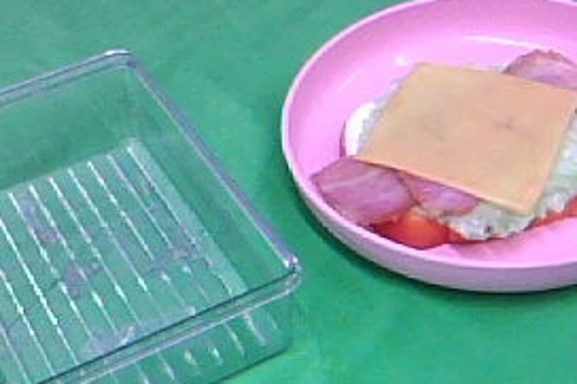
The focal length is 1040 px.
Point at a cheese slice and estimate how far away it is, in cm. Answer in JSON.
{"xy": [474, 130], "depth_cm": 50.1}
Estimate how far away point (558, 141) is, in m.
0.497
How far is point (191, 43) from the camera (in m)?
0.623
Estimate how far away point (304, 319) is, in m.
0.475
